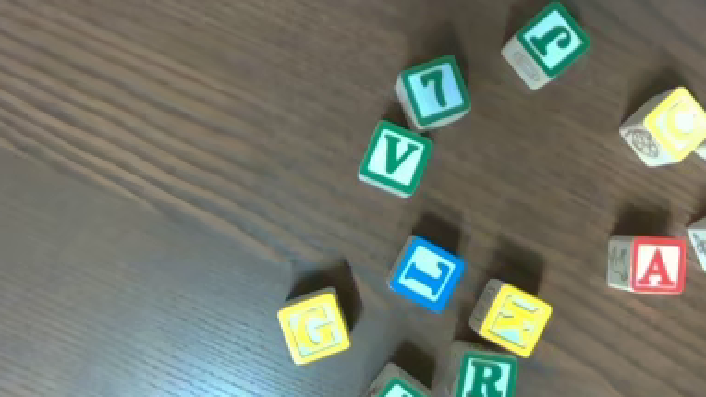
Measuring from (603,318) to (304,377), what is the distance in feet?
0.573

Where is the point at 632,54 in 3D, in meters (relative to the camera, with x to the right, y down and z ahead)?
(0.161, -0.082, 0.341)

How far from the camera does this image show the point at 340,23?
13.38 inches

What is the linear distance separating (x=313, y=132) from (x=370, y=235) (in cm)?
6.5

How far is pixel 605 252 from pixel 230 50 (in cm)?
23.9

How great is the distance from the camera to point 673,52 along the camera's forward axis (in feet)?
1.118

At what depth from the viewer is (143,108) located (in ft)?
1.106

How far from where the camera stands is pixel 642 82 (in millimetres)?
340

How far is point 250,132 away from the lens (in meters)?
0.337

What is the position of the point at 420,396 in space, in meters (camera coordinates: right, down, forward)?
(0.035, 0.102, 0.303)

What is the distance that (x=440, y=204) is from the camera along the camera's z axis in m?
0.336

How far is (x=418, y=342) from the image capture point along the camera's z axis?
33.3 centimetres

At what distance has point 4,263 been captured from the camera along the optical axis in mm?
333

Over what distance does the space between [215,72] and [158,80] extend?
0.031m

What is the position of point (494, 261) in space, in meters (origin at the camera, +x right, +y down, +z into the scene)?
(0.080, 0.036, 0.335)

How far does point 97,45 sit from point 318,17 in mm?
121

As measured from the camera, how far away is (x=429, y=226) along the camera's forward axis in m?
0.336

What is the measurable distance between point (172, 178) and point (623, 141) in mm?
254
